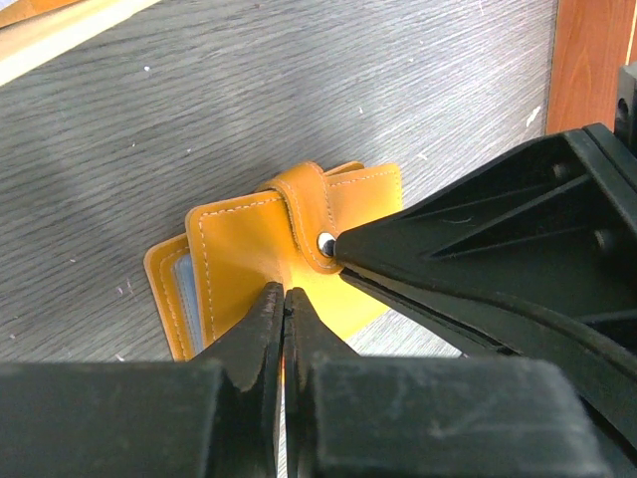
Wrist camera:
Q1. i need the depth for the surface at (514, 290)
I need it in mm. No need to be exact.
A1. 111

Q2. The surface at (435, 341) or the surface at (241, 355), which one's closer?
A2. surface at (241, 355)

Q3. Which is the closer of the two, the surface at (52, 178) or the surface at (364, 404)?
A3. surface at (364, 404)

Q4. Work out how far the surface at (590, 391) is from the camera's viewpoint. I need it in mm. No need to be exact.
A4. 89

